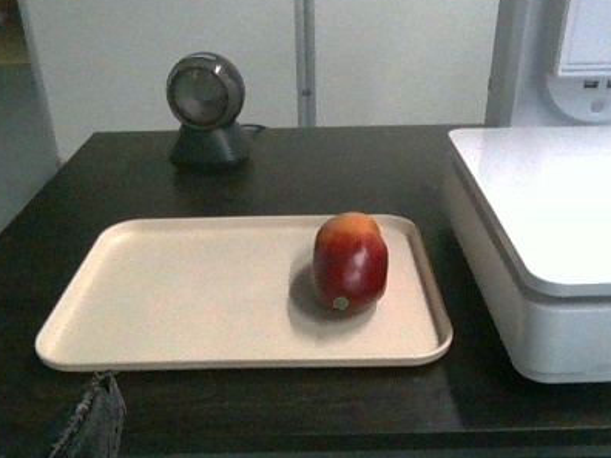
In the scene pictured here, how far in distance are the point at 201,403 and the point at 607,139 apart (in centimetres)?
43.1

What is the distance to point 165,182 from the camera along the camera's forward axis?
72.7 cm

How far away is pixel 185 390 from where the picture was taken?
411mm

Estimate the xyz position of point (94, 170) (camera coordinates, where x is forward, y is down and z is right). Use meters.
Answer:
(0.766, -0.071, -0.256)

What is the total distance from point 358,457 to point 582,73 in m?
0.449

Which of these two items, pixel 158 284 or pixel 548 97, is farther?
pixel 548 97

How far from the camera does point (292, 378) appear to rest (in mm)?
418

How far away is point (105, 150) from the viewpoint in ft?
2.733

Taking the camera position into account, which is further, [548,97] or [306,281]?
[548,97]

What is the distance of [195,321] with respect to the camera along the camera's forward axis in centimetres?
47.6

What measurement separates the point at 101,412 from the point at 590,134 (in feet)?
1.906

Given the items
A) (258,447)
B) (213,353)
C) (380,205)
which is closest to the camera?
(258,447)

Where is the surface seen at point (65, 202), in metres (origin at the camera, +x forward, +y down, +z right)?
(0.686, -0.028, -0.262)

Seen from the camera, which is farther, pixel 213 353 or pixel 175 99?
pixel 175 99

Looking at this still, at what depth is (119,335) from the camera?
0.463 metres

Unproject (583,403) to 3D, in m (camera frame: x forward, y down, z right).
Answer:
(0.385, 0.111, 0.177)

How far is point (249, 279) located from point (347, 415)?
0.577 ft

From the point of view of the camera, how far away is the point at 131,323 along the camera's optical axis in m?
0.477

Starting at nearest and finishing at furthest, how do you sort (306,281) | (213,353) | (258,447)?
(258,447) → (213,353) → (306,281)

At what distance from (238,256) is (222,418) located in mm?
200

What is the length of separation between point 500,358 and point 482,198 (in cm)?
12.2

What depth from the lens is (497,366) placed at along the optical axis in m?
0.420

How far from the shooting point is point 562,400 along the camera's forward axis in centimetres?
38.9
